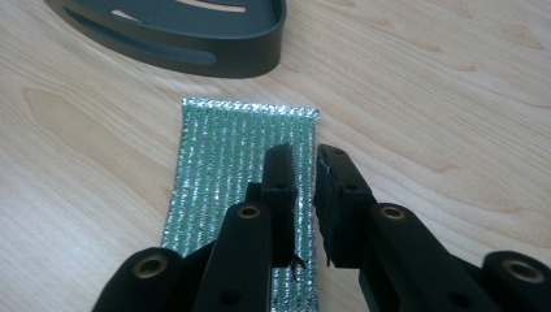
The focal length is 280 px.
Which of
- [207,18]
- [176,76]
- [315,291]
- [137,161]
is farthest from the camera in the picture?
[207,18]

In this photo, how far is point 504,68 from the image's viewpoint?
0.791 ft

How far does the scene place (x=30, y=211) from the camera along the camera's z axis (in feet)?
0.549

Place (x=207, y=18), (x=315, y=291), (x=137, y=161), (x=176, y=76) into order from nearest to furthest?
(x=315, y=291) < (x=137, y=161) < (x=176, y=76) < (x=207, y=18)

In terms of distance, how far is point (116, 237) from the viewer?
16.6 centimetres

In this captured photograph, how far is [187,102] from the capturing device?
0.644 ft

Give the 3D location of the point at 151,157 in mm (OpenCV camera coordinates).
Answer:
(-81, 2, 186)

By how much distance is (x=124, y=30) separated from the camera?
18.4 centimetres

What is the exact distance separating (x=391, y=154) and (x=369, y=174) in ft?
0.080

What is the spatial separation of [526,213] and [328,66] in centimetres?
17.5

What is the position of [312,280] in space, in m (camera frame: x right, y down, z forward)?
(0.022, 0.073, 0.165)

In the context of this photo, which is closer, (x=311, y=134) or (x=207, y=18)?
(x=311, y=134)

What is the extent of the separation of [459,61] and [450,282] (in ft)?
0.820

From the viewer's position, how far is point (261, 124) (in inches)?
7.73

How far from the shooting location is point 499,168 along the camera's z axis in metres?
0.205

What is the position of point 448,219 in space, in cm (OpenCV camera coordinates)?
(11.6, 4.2, 18.7)

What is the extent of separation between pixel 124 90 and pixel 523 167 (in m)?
0.297

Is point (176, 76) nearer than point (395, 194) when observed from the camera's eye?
No

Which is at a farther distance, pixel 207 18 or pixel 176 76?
pixel 207 18

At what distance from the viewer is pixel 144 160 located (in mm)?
185

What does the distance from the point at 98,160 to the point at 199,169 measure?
0.067 meters

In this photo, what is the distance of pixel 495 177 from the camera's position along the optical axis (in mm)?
202

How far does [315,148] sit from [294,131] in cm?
1.9
